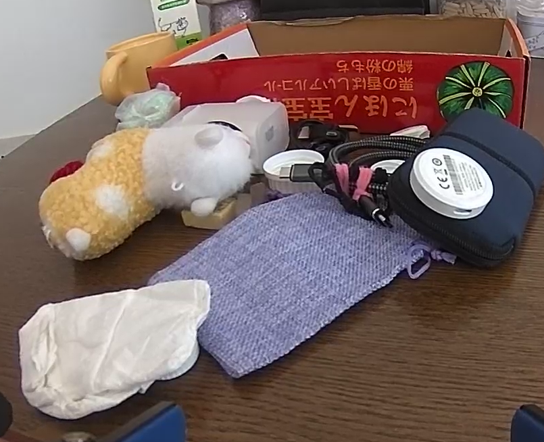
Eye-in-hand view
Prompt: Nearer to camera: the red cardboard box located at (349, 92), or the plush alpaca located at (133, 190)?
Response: The plush alpaca, it seems.

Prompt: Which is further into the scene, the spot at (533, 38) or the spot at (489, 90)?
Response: The spot at (533, 38) is further.

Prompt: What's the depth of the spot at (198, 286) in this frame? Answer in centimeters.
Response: About 22.6 centimeters from the camera.

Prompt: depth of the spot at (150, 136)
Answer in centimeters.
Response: The depth is 31.3 centimeters.

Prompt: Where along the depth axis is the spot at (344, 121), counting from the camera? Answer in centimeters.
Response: I'd estimate 40.5 centimeters.

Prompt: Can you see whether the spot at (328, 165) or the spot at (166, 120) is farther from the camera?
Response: The spot at (166, 120) sits farther back.

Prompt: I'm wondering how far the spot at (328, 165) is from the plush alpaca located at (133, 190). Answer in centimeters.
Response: 11.9 centimeters

